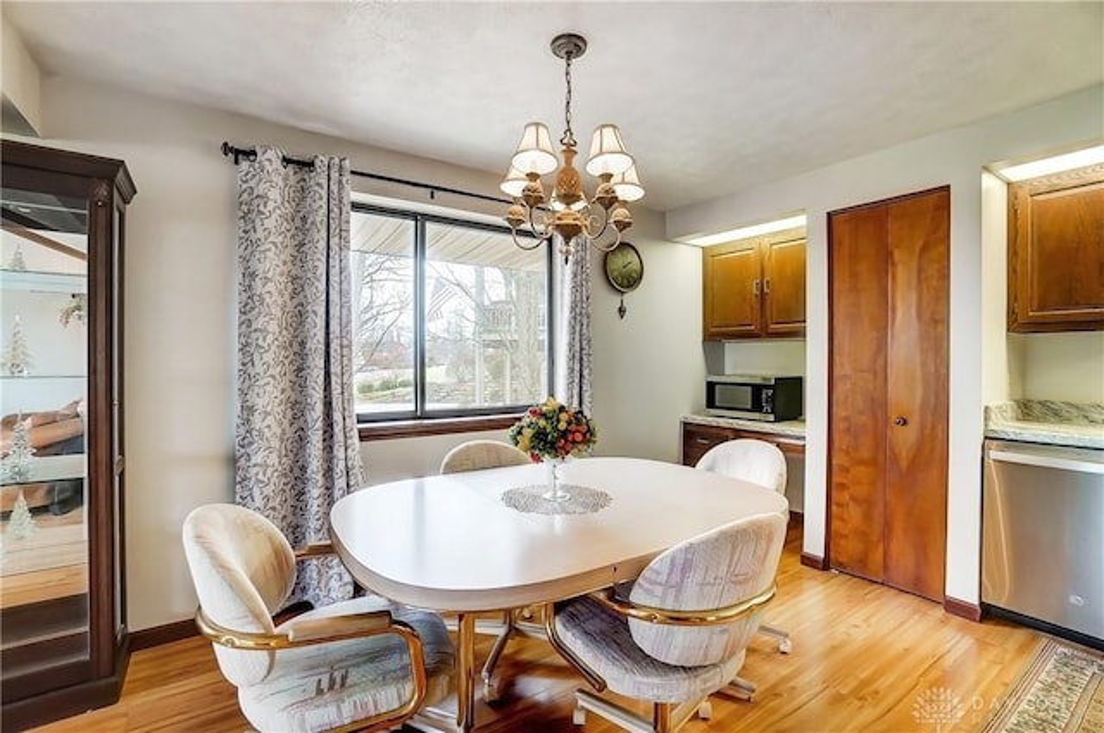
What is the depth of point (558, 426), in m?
1.977
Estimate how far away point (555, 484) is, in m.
2.082
